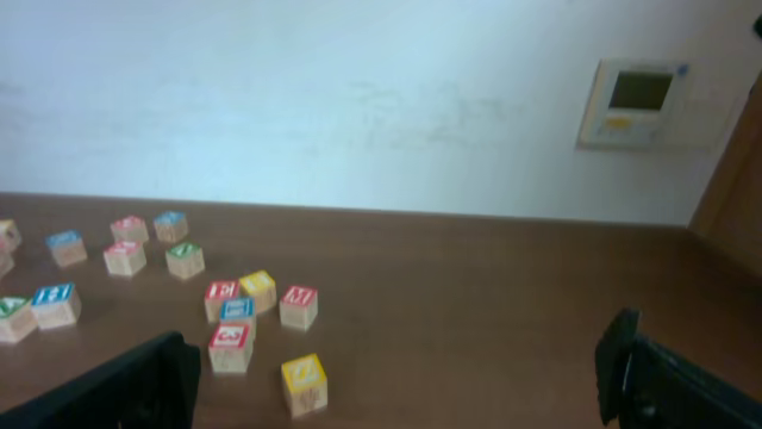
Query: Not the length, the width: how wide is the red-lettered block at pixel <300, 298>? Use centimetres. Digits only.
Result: 3.8
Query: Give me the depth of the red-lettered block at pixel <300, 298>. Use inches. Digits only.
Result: 15.9
